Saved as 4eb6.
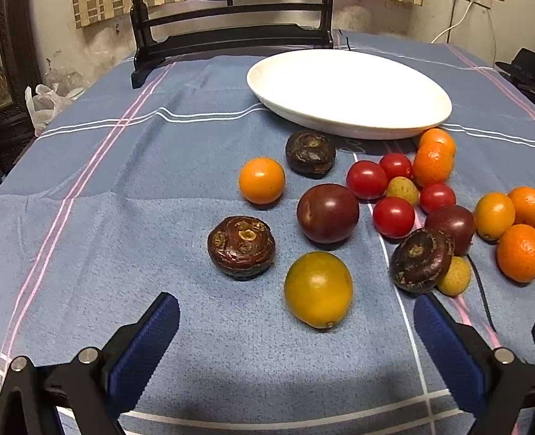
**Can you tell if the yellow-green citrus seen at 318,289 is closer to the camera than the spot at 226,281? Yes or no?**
Yes

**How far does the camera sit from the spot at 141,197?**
232 millimeters

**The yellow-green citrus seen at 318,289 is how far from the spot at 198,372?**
81 millimeters

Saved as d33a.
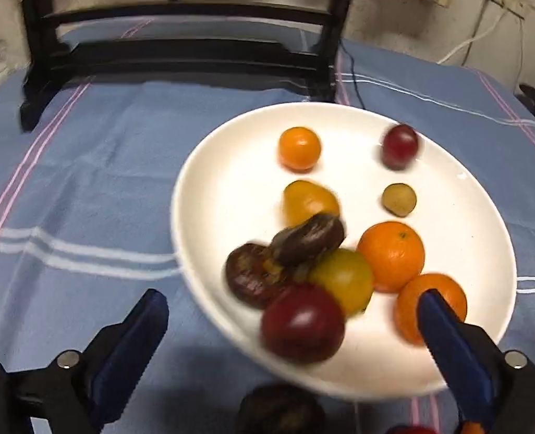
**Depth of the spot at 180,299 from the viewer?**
186 millimeters

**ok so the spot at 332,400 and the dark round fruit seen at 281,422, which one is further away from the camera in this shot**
The spot at 332,400

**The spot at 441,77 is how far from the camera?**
480 millimeters

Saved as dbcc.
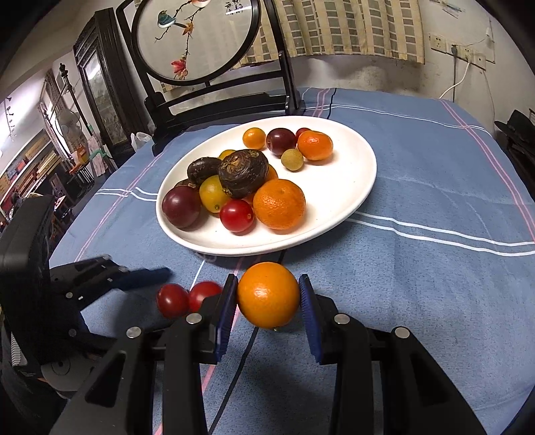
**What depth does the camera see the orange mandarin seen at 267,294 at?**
100 millimeters

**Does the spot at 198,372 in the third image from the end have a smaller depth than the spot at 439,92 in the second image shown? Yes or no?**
Yes

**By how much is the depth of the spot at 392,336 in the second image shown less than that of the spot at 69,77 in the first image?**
916 millimeters

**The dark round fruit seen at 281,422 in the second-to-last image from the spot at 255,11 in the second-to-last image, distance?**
342 millimeters

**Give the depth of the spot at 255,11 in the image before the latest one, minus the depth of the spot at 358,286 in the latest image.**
137 millimeters

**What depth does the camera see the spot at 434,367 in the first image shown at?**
126 millimeters

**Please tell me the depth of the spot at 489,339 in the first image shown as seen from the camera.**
130 millimeters

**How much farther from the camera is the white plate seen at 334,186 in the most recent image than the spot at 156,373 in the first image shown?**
69 millimeters

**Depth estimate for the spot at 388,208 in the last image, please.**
181 millimeters

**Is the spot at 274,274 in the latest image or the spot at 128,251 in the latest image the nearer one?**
The spot at 274,274 in the latest image

